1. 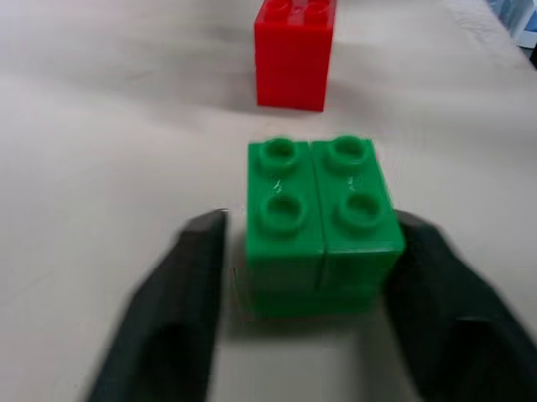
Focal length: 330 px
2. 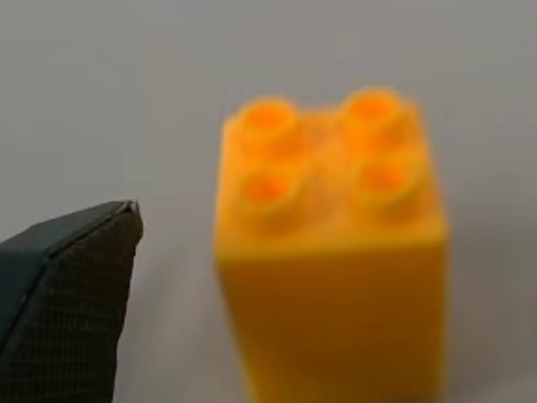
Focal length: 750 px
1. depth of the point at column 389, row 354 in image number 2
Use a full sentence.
From the look of it, the point at column 389, row 354 in image number 2 is 110 millimetres from the camera.
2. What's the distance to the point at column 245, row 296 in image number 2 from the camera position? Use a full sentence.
The distance between the lens and the point at column 245, row 296 in image number 2 is 102 millimetres.
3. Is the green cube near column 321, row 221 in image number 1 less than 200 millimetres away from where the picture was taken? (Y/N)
Y
